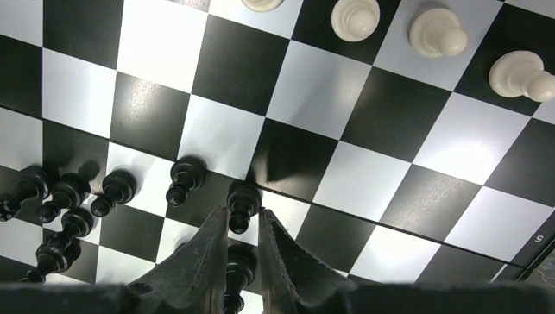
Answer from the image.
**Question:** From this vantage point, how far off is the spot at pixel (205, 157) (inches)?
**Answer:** ~6.4 inches

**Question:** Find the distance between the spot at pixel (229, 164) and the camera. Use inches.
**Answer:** ~6.4 inches

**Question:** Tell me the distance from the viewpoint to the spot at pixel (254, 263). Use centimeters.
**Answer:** ~18.5 centimeters

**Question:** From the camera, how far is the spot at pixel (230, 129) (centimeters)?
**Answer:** ~15.5 centimeters

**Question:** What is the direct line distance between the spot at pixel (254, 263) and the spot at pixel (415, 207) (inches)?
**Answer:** ~3.2 inches

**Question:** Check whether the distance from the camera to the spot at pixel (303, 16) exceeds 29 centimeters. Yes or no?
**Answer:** No

